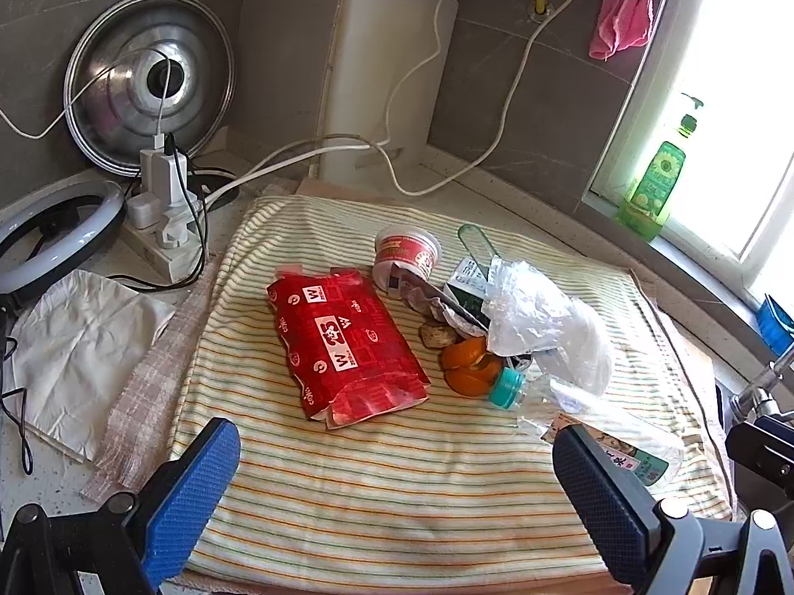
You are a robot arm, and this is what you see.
Question: Which image half, left or right, should the arm drop a lid in so it is on the other side from the pot lid?
1) left
2) right
Answer: 2

Question: To stack the teal cap seen at [506, 388] on top of the pot lid, which way across the picture must the teal cap seen at [506, 388] be moved, right or left?
1) left
2) right
Answer: 1

Question: If rows were numbered upward starting from the bottom edge, which of the pot lid or the teal cap seen at [506, 388] would be in a lower-numbered row?
1) the teal cap
2) the pot lid
Answer: 1

